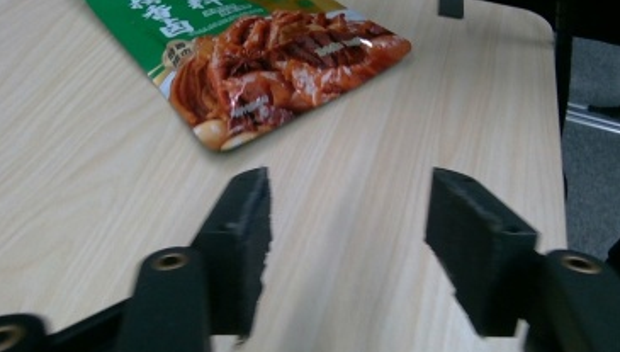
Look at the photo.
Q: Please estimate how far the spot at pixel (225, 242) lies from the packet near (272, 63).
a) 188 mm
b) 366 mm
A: a)
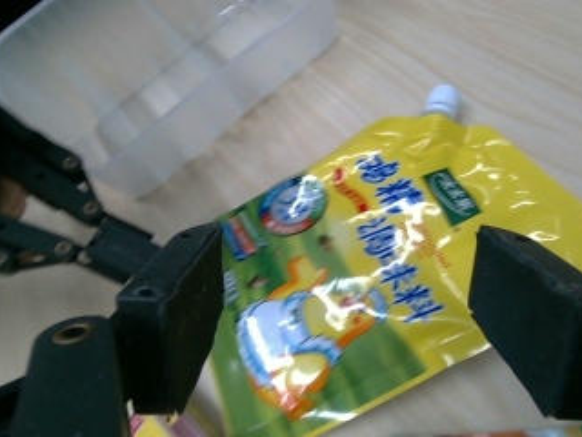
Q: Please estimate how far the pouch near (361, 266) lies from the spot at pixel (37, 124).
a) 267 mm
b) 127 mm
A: a)
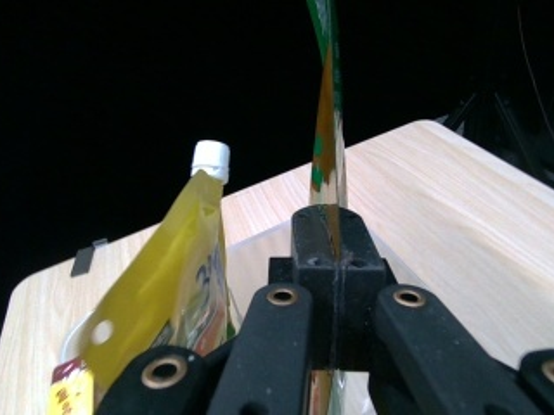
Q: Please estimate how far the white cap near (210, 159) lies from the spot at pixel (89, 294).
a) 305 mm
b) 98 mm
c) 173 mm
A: a)
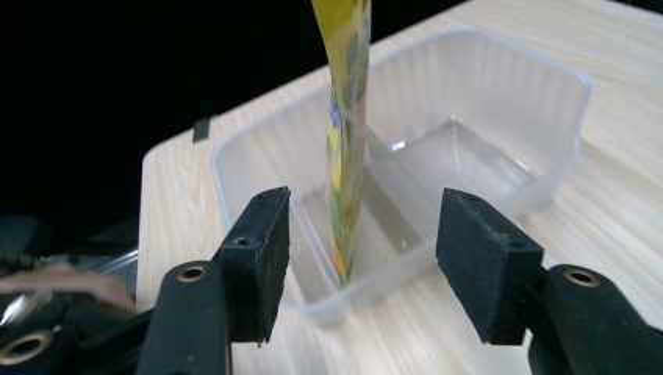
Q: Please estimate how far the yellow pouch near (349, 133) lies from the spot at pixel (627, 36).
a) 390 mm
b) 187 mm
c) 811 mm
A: a)
